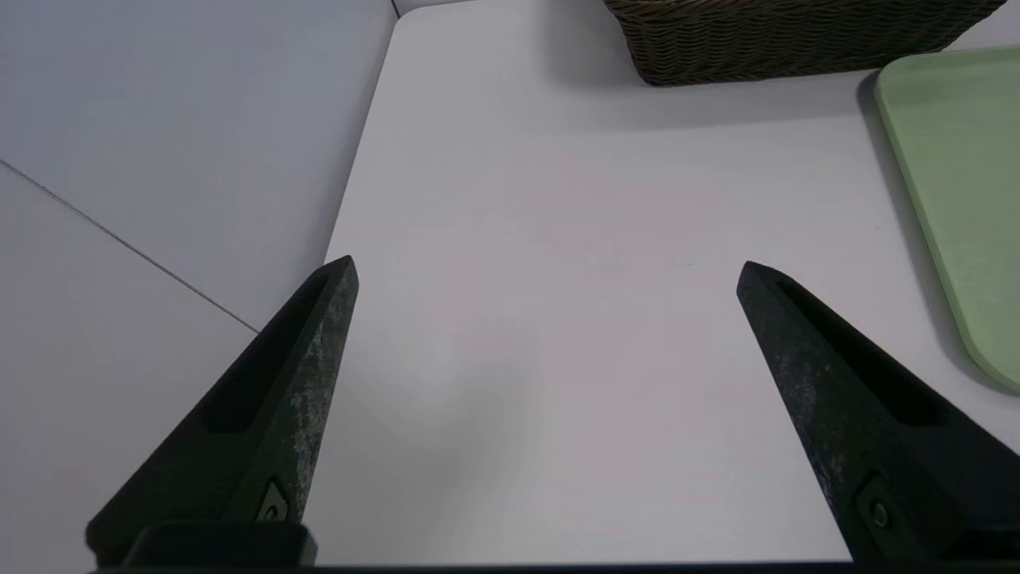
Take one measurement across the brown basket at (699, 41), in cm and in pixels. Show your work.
Actual span ~ 23.4 cm
Edges: (627, 42), (950, 42)
Apparent span = 950 - 627 = 323 px
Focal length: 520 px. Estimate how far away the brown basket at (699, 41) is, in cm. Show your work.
Distance from the camera = focal length * actual span / apparent span = 520 * 23.4 / 323 = 37.7 cm
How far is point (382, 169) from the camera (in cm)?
45.1
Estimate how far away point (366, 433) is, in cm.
33.6
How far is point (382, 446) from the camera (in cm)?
33.0
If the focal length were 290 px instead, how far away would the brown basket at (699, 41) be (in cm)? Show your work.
Distance from the camera = focal length * actual span / apparent span = 290 * 23.4 / 323 = 21.0 cm
